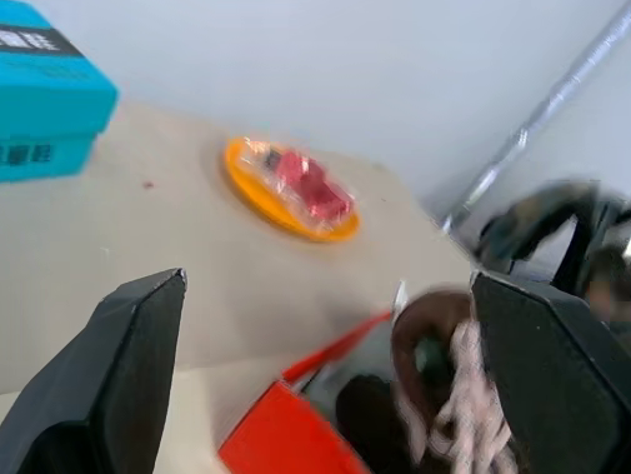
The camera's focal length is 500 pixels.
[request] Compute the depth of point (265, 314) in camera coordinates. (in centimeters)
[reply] 43 cm.
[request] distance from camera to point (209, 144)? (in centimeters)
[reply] 62 cm.
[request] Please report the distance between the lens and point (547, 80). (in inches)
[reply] 39 in.
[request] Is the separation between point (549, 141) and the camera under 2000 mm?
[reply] Yep.
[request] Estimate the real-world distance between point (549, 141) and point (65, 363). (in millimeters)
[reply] 1132 mm.
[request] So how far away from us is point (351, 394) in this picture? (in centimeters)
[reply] 32 cm.
